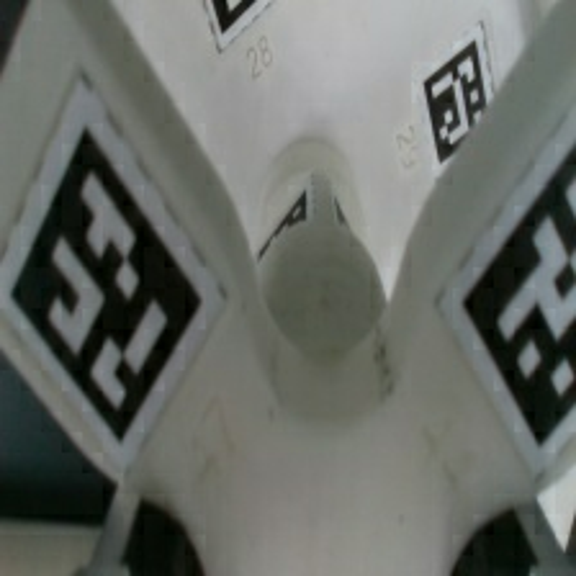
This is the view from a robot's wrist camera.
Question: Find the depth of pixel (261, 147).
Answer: around 16.2 cm

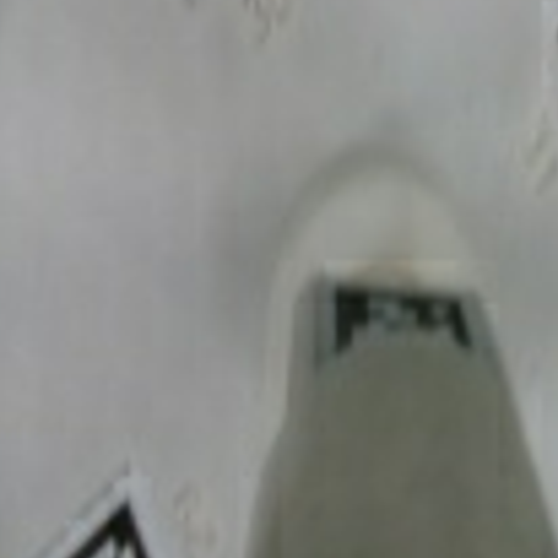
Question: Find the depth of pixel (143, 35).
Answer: around 17.4 cm

